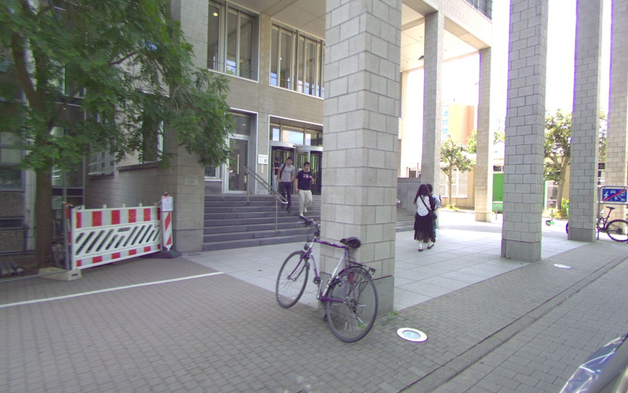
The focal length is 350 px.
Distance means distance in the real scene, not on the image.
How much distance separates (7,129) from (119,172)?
8307mm

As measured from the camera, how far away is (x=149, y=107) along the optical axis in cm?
581

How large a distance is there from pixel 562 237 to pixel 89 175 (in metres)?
18.9

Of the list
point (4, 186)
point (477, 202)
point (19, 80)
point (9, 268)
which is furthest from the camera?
point (477, 202)

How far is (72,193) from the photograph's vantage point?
1671 centimetres

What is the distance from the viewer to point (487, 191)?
61.7 ft

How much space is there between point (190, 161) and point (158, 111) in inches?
86.1

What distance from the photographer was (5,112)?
408cm

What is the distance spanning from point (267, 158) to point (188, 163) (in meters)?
7.95

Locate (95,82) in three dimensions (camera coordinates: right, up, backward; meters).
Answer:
(-2.80, 1.40, -4.45)

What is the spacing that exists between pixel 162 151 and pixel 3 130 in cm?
271

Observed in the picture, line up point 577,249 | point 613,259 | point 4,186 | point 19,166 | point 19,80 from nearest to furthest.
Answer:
1. point 19,166
2. point 19,80
3. point 613,259
4. point 577,249
5. point 4,186

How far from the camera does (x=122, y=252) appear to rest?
656cm

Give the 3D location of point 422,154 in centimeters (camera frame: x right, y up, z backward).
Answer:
(472, 177, -1551)

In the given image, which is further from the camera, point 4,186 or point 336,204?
point 4,186

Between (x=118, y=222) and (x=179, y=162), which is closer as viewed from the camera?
(x=118, y=222)

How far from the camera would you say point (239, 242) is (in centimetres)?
893

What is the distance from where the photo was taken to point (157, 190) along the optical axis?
8.83 m

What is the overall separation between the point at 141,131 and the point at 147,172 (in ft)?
12.5

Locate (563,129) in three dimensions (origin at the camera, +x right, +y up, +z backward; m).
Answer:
(18.09, 4.67, -26.09)

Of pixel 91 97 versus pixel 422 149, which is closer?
pixel 91 97

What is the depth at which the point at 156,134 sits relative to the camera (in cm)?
675

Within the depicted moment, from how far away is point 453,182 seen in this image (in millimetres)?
39878
